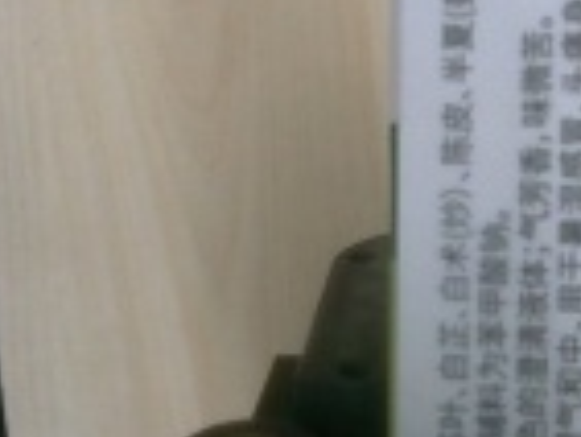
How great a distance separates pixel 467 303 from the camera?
0.064 m

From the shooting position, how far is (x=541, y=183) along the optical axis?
0.063 metres

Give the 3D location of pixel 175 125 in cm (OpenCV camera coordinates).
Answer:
(-3.0, -2.5, 25.1)

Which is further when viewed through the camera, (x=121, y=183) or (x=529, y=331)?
(x=121, y=183)

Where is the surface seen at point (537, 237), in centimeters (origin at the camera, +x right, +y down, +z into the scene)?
(1.8, 0.1, 6.3)

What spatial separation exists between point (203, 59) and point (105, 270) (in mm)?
63

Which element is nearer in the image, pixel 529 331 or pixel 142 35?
pixel 529 331

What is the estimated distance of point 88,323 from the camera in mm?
254

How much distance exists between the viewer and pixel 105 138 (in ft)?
0.832

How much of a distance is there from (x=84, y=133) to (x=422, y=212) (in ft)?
0.661

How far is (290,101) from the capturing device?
0.810 ft

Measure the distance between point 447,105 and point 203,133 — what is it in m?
0.191

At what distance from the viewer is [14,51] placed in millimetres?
256

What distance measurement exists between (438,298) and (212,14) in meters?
0.197

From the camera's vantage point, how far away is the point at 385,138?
0.799ft

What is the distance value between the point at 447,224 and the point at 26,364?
0.696ft

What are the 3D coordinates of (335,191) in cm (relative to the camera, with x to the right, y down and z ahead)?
(1.3, -0.7, 24.5)

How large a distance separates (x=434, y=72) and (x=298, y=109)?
0.606 feet

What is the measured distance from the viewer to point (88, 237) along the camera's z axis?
0.254 metres

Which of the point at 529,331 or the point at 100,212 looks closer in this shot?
the point at 529,331

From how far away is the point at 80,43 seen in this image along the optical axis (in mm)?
254
